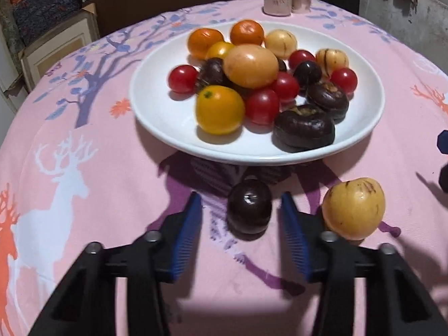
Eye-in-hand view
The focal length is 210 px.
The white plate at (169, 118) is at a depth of 172 mm.
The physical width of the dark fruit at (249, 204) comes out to 26 mm.
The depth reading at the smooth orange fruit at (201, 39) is 214 mm.
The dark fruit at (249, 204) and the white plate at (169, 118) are 108 mm apart.
